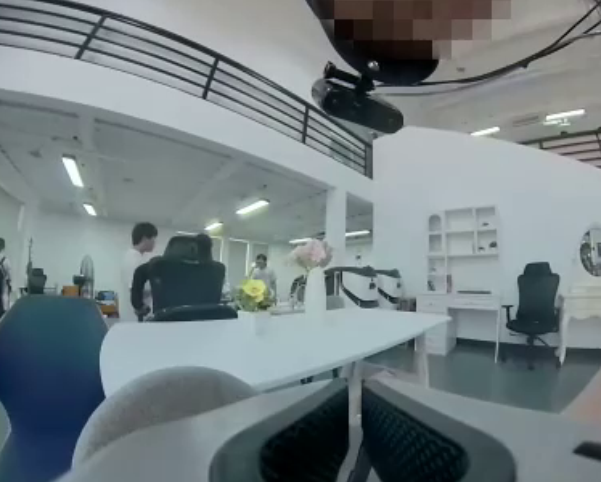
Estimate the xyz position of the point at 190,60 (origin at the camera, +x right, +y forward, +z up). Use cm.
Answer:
(-137.0, 251.7, 212.9)

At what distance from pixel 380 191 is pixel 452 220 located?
144.8 centimetres

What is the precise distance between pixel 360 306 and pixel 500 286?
68.55 inches

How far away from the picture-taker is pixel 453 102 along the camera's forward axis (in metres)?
5.275

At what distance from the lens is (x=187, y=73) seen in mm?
2503

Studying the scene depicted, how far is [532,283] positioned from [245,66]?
435.2 cm

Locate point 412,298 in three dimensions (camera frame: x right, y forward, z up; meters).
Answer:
(1.388, 2.762, -0.714)

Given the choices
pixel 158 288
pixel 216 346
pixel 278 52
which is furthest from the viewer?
pixel 278 52

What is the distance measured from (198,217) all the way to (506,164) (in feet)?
20.186

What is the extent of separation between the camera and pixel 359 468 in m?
0.339

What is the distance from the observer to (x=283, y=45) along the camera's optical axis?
11.282 ft

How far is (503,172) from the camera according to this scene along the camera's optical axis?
7.758 feet

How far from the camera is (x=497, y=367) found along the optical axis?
5.462ft

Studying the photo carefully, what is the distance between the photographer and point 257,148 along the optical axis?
9.203 feet

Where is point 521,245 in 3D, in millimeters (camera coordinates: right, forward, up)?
(2560, 2126, 4)

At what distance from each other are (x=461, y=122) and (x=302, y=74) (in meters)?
5.242

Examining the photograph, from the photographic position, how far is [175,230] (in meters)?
6.891

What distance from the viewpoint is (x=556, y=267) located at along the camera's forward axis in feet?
5.862

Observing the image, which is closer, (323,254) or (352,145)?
(323,254)

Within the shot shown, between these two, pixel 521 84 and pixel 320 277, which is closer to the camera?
pixel 320 277

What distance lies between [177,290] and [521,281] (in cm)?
327.5

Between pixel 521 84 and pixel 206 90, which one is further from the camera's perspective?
pixel 521 84

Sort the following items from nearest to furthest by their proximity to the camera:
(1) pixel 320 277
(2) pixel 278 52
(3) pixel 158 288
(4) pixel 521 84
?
(1) pixel 320 277, (3) pixel 158 288, (2) pixel 278 52, (4) pixel 521 84
